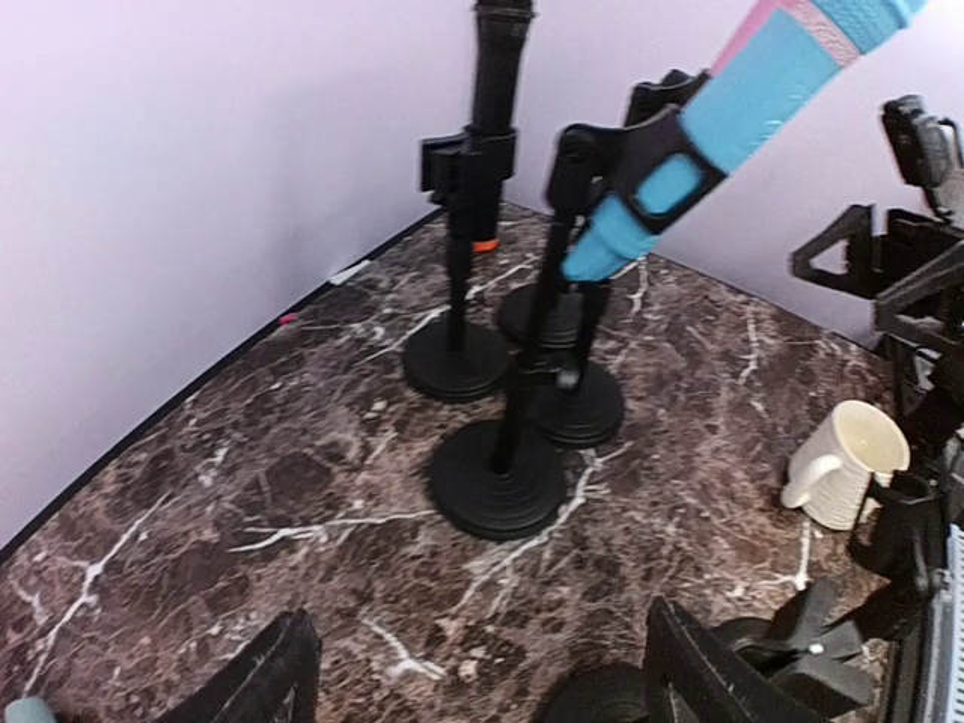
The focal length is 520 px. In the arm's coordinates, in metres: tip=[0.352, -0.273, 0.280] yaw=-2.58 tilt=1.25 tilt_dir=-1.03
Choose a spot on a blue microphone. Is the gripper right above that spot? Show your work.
Blue microphone: at (738, 106)
Going straight down, the gripper lands: below the image
Offset right in the image ≈ 0.097 m
Offset up in the image ≈ 0.152 m
Image right, in the arm's axes = (cos(yaw), sin(yaw)) = (cos(-2.58), sin(-2.58)) = (-0.846, -0.533)
Image up, in the arm's axes = (-sin(yaw), cos(yaw)) = (0.533, -0.846)
Move = offset right × image right + offset up × image up = 0.097 × (-0.846, -0.533) + 0.152 × (0.533, -0.846) = (-0.001, -0.180) m
New position = tip + move = (0.352, -0.273) + (-0.001, -0.180) = (0.351, -0.453) m
Length of the move = √((-0.001)² + (-0.180)²) = 0.180 m
Lined up (within 0.02 m)? 0.180 ≥ 0.02, so no
